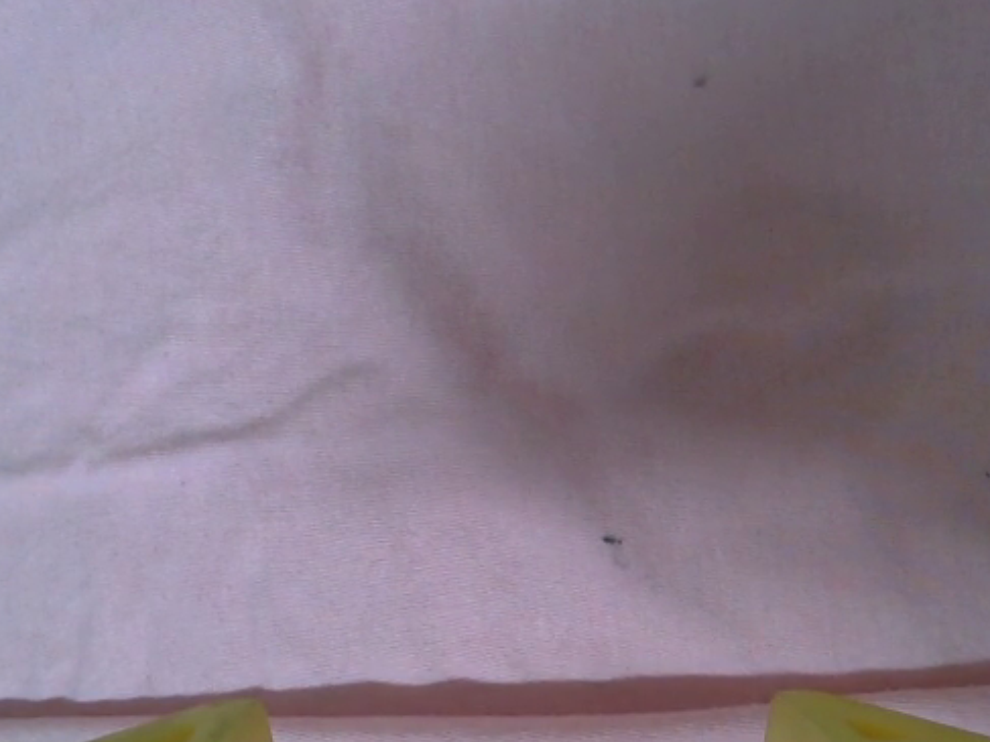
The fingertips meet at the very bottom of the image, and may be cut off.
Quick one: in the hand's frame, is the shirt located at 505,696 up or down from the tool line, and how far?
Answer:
Down 0.037 m
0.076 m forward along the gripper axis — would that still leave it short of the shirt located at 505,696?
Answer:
No
